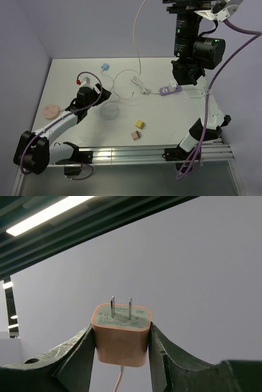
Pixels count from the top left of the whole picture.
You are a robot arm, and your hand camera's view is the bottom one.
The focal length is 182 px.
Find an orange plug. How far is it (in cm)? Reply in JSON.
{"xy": [121, 336], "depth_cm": 12.4}
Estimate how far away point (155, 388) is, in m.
0.097
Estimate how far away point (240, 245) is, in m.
0.472
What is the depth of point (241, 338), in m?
0.460
